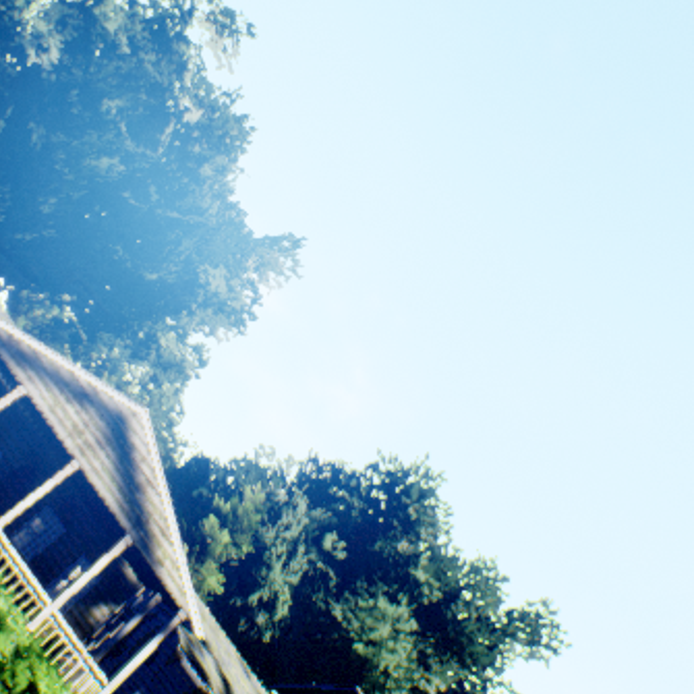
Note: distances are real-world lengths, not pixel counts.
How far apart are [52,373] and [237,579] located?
3614 centimetres

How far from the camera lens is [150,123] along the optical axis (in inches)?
1902

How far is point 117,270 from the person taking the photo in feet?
177

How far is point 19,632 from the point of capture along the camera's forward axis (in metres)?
8.23

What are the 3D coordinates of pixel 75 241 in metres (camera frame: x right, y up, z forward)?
(-21.29, 8.35, 48.66)

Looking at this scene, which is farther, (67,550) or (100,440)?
(67,550)

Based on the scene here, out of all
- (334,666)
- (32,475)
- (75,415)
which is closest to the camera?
(75,415)

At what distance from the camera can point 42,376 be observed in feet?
58.2

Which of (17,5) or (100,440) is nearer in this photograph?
(100,440)

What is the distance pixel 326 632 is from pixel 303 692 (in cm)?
1238

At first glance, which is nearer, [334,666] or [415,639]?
[415,639]

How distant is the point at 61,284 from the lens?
5286 centimetres

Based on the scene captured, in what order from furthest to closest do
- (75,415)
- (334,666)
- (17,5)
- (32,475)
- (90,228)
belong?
(90,228) → (334,666) → (17,5) → (32,475) → (75,415)

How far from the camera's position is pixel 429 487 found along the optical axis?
190ft

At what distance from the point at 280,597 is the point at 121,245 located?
89.7 feet

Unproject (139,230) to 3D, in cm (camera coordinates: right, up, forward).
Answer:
(-1785, 1008, 5390)

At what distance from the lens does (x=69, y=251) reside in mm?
50690

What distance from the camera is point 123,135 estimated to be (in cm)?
4739

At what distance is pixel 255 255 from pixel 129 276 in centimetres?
1138

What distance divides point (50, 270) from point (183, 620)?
123 ft

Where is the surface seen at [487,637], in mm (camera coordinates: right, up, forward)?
(9118, -19356, 51669)

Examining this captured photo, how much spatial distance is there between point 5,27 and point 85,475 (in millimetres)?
40031

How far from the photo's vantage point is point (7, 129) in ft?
151
